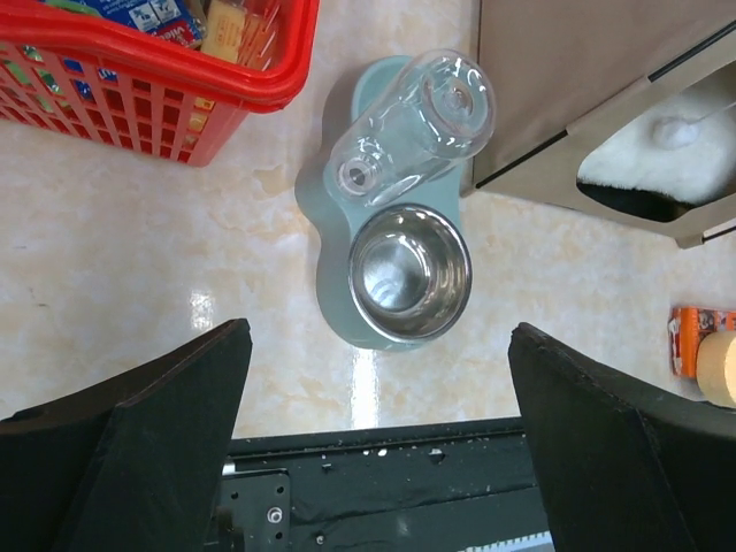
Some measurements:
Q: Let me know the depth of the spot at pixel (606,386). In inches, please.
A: 3.5 inches
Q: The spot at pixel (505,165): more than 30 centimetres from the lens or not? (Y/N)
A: Y
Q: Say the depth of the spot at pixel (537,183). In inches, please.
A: 19.9 inches
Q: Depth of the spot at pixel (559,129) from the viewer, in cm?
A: 41.8 centimetres
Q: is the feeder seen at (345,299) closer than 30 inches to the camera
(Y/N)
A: Y
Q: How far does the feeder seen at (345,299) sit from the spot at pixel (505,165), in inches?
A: 8.8 inches
